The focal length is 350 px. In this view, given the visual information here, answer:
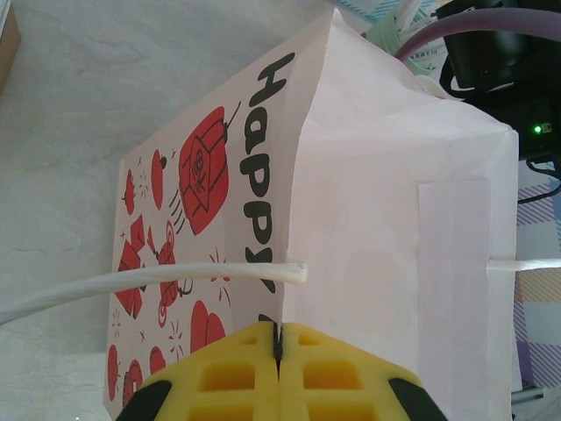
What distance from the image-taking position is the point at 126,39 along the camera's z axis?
0.425m

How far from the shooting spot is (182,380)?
0.063 m

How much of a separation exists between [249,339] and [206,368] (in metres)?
0.014

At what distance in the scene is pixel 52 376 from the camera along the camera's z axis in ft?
1.063

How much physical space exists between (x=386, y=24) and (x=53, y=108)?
0.422 meters

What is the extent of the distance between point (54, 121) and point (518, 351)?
0.982 metres

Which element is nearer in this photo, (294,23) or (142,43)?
(142,43)

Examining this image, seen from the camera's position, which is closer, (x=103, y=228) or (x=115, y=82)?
(x=103, y=228)

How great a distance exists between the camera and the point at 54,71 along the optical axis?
1.237 feet

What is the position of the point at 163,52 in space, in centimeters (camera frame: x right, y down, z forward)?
(-14.6, -20.8, 44.6)

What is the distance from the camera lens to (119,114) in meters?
0.403

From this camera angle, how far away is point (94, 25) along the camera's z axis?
40.8cm

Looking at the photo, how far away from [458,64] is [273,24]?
0.391m

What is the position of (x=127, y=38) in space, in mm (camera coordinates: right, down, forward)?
(-185, -216, 425)

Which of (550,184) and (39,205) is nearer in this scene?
(39,205)

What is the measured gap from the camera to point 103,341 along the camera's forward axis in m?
0.352

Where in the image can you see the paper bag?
(377, 211)

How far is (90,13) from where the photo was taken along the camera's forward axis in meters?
0.409
